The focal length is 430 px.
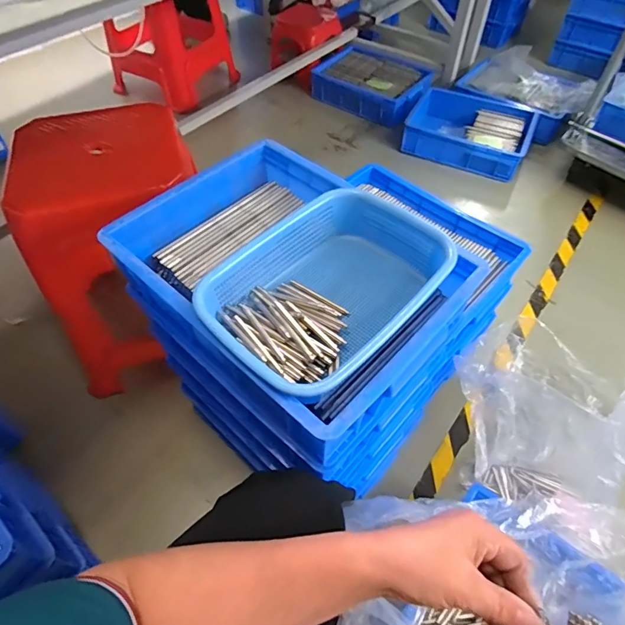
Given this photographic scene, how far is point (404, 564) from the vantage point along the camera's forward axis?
0.997 ft

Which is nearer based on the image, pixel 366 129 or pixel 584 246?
pixel 584 246

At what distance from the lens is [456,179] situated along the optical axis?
1.42 m

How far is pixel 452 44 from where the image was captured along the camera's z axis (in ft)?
5.00

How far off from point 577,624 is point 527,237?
111.1cm

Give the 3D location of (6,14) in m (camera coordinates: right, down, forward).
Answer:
(-0.296, -0.288, 0.415)

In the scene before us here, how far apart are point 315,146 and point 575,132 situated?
813mm

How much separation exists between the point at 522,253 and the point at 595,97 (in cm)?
72.9

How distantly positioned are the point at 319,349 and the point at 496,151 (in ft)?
3.97

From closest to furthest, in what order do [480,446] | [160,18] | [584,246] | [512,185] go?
[480,446], [584,246], [512,185], [160,18]

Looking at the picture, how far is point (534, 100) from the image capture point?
4.939 feet

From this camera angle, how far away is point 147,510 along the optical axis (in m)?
0.82

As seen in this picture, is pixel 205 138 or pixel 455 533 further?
pixel 205 138

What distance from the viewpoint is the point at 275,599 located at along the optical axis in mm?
315

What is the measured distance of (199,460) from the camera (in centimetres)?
85.8

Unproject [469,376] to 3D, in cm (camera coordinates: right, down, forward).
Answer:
(32.1, 13.0, 87.7)

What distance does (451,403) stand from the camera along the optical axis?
3.083 feet

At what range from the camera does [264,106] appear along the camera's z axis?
1644 mm

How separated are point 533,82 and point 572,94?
0.456ft

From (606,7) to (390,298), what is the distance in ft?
6.15

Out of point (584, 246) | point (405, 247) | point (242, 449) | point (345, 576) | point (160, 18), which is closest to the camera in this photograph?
point (345, 576)

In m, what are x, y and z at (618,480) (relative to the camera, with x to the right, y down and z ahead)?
(0.445, 0.244, 0.623)

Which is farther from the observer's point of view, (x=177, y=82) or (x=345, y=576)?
(x=177, y=82)
